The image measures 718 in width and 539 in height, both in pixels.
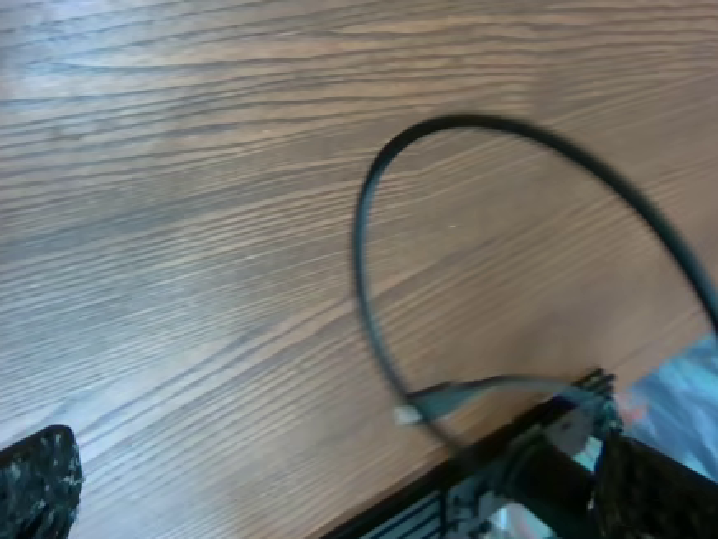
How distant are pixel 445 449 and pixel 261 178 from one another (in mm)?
309

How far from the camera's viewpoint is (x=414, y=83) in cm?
33.6

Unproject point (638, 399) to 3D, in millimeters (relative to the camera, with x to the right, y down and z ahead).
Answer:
(546, 255, 1060)

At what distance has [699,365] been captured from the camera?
94.6 centimetres

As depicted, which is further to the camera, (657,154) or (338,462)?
(657,154)

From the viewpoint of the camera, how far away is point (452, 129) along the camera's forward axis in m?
0.366

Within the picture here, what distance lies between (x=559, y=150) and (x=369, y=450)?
284mm

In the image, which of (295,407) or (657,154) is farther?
(657,154)

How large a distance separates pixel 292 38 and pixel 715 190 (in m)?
0.550

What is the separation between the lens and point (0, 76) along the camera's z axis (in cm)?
21.7

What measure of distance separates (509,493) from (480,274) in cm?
20.3

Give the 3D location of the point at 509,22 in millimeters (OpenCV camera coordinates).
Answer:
(102, -168, 364)

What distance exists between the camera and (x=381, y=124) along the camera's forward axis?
33.2 cm

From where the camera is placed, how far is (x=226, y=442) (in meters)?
0.344

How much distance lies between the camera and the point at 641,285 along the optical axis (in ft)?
1.927

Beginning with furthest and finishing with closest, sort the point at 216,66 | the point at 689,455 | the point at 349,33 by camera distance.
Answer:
the point at 689,455 → the point at 349,33 → the point at 216,66

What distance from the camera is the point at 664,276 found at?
2.001 feet

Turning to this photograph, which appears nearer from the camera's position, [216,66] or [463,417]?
[216,66]

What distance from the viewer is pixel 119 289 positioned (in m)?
0.274

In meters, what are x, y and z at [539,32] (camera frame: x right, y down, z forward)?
(0.128, -0.169, 0.381)

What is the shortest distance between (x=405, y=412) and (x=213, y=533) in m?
0.168

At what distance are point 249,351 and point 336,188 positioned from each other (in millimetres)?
114

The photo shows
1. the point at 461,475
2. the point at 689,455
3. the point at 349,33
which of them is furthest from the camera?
the point at 689,455
